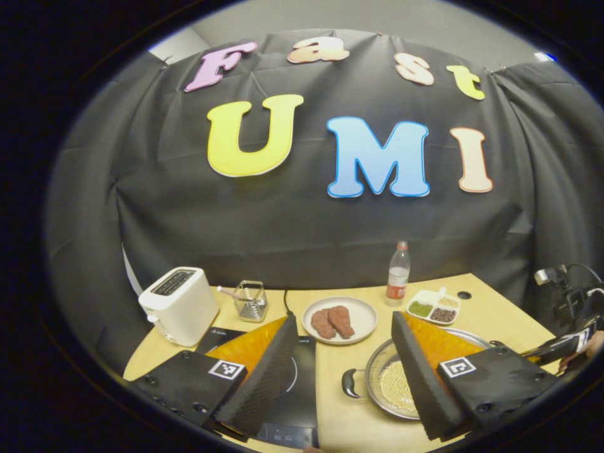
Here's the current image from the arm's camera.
distance from the spot at pixel [440, 222] to the white toaster seen at [178, 306] is roughly 84.5 centimetres
The camera sees the white toaster seen at [178, 306] at a depth of 38.8 centimetres.
Measured from the camera, the spot at pixel [440, 222] is 57.3 centimetres away.
The straight-line distance between the spot at pixel [236, 180] and the spot at pixel [466, 290] is 89.2 centimetres.
Measured from the camera, the spot at pixel [402, 119] is 53.0 centimetres away.
Between the spot at pixel [402, 119] and the spot at pixel [274, 251], the distance is 68.2 centimetres.
The scene depth at the spot at pixel [350, 355] is 36.6 centimetres.
The spot at pixel [236, 180] has a depth from the camera of 60.7 centimetres.
